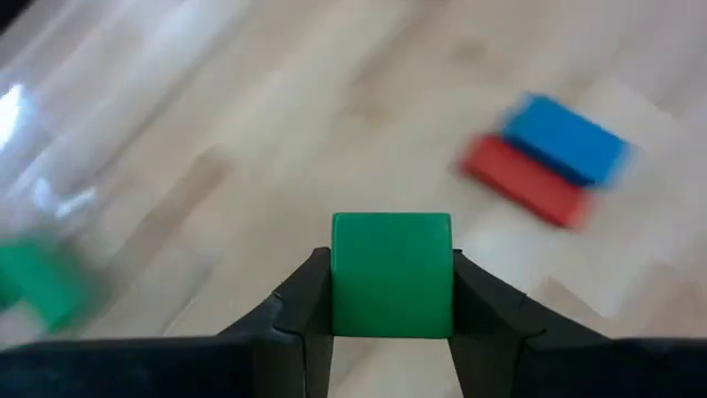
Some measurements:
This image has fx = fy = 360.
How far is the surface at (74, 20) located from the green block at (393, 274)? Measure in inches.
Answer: 12.5 inches
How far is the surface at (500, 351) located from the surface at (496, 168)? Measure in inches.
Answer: 6.4 inches
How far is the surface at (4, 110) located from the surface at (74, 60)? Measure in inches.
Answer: 2.4 inches
